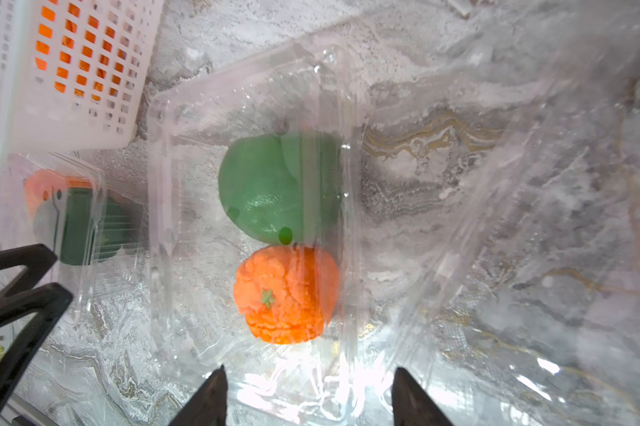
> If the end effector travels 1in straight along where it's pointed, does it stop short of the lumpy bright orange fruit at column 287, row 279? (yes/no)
Yes.
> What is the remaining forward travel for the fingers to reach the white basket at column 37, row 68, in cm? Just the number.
14.5
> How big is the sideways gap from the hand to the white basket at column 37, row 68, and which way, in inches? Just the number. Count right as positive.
-7.3
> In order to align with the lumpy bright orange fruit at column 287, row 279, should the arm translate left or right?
left
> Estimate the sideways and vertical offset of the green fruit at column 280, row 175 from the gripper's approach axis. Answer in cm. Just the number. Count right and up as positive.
(-1.4, 5.1)
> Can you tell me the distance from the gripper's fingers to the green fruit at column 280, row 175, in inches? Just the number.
3.6
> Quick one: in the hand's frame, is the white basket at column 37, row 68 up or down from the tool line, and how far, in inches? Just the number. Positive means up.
4.0
